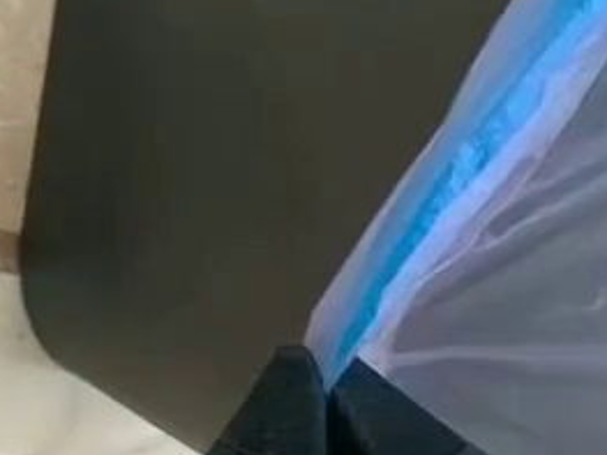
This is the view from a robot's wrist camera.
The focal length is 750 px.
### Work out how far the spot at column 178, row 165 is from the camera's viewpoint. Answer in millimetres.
~152 millimetres.

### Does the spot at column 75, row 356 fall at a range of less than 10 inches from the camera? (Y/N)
Y.

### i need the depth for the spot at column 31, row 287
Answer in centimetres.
~17.8 centimetres.

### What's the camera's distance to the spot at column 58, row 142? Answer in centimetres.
~16.9 centimetres.

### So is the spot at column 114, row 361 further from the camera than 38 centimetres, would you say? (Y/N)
N.

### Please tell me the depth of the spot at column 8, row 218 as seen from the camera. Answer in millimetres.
~171 millimetres.

